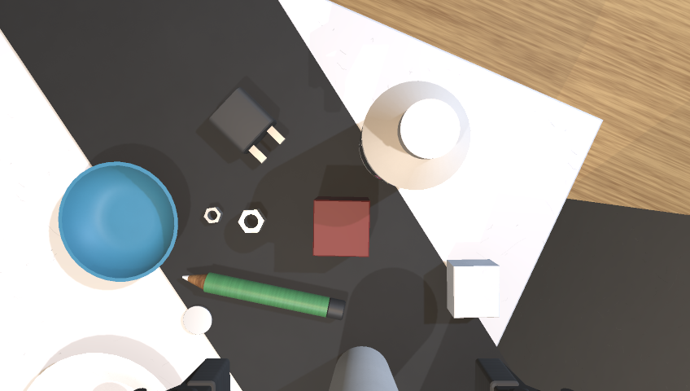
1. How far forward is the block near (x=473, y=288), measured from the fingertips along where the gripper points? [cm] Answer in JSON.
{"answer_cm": 17.3}
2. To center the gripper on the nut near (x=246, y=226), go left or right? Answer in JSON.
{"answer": "left"}
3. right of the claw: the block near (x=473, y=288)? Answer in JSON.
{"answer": true}
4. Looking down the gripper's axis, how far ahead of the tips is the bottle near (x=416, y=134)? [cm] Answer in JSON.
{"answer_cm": 5.4}
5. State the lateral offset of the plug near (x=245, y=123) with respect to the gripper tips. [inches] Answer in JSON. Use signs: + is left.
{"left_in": 3.4}
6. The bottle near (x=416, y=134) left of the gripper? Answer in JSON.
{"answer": false}
